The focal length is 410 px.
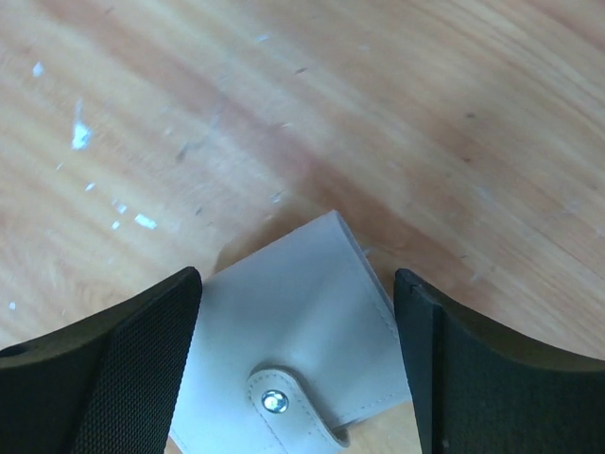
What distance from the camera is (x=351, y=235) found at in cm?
14.6

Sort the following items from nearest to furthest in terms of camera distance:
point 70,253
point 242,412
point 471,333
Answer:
point 471,333, point 242,412, point 70,253

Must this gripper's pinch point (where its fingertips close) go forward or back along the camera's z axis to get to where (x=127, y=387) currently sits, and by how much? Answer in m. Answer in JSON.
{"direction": "back", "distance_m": 0.058}

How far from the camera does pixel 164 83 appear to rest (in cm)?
15.0

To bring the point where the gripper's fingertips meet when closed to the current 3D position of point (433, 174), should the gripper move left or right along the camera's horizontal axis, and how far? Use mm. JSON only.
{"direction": "right", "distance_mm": 48}

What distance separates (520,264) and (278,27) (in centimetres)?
11.9

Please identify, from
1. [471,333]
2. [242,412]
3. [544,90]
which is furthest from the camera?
[242,412]

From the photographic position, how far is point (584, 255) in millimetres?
139

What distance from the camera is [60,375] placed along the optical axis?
6.8 cm

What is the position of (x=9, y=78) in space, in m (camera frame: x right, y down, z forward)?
(-0.114, -0.058, 0.159)

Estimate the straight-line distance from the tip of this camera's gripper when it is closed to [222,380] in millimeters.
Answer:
47

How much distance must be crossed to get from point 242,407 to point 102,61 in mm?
139

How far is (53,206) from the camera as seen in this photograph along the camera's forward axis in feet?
0.555

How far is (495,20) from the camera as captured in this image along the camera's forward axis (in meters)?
0.127

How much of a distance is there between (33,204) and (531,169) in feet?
0.634

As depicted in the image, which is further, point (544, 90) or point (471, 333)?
point (544, 90)

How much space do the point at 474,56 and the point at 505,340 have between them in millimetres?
95

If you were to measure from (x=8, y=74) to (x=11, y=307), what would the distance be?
100mm

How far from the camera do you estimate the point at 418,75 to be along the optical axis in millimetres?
135

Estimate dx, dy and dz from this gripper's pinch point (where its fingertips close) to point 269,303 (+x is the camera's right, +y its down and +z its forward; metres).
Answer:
(-0.009, 0.008, -0.004)

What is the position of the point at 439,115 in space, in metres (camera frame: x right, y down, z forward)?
(0.047, -0.038, 0.137)

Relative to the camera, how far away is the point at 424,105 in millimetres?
137

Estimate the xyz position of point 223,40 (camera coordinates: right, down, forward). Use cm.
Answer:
(-2.8, -6.6, 14.3)

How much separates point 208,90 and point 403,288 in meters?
0.098

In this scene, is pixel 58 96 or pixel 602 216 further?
pixel 58 96

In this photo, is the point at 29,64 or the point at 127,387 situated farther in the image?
the point at 29,64

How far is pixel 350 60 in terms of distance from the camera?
13.7 centimetres
